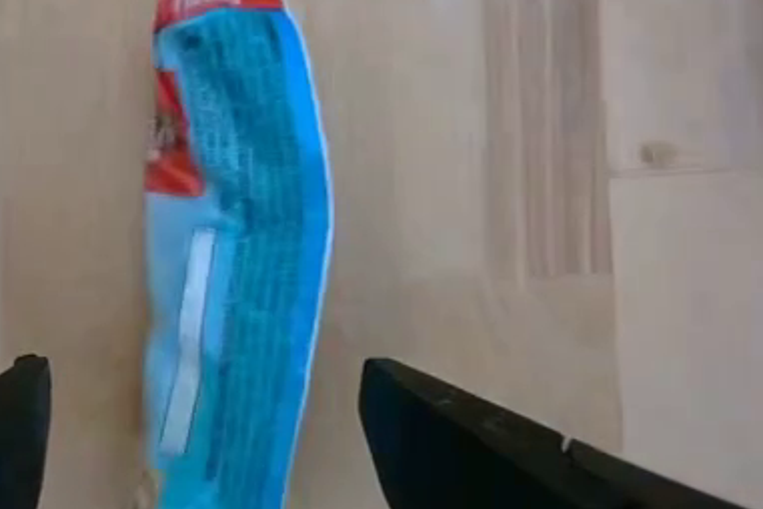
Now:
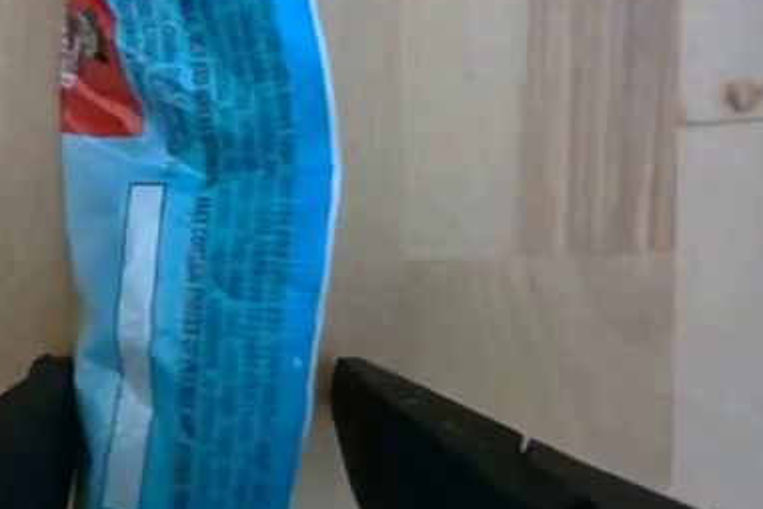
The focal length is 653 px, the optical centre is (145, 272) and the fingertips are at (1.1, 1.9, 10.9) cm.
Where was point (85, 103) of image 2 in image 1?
[163, 173]
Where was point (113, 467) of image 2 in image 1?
[169, 423]
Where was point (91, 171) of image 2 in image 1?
[165, 218]
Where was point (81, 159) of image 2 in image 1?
[159, 210]
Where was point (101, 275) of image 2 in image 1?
[169, 291]
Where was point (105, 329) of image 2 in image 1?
[170, 328]
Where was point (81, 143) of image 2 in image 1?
[159, 199]
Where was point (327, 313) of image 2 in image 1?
[322, 324]
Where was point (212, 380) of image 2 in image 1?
[240, 366]
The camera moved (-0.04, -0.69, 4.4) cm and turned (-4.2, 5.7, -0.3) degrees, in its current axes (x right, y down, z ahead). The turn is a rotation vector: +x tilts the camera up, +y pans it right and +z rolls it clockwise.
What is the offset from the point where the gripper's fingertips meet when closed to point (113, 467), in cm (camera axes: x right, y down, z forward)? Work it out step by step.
Match in image 1: (169, 423)
Lens distortion: small
With the camera's turn undone = (169, 423) rotated by (4.2, -5.7, 0.3) degrees = (103, 373)
Parallax in y = 373 - 467 = -94 px
Pixels from centre = 373 - 272 = 101 px
Depth = (focal length * move down - pixels from centre * move ahead) / parallax = (653 * (-0.69) - 101 * 4.4) / (-94) = (-450.57 - 444.4) / (-94) = -894.97 / (-94) = 9.5 cm
Right of the camera = (x - centre x) * depth / focal length = (113 - 145) * 9.5 / 653 = -0.5 cm
Down from the camera = (y - centre y) * depth / focal length = (467 - 272) * 9.5 / 653 = 2.8 cm
Offset = (right, down, depth) - fingertips = (-0.5, 2.8, 9.5) - (1.1, 1.9, 10.9) = (-1.6, 0.9, -1.4) cm
Would closing now pinch that exact spot? yes
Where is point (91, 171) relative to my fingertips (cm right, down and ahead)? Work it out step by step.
Match in image 1: (165, 218)
Lens distortion: small, but the shift is too small to rely on once the turn is undone
Estimated depth ~ 9.0 cm
Right of the camera = (x - centre x) * depth / focal length = (91 - 145) * 9.0 / 653 = -0.7 cm
Down from the camera = (y - centre y) * depth / focal length = (171 - 272) * 9.0 / 653 = -1.4 cm
Offset = (right, down, depth) - fingertips = (-0.7, -1.4, 9.0) - (1.1, 1.9, 10.9) = (-1.8, -3.3, -1.9) cm
Would closing now pinch that exact spot? no
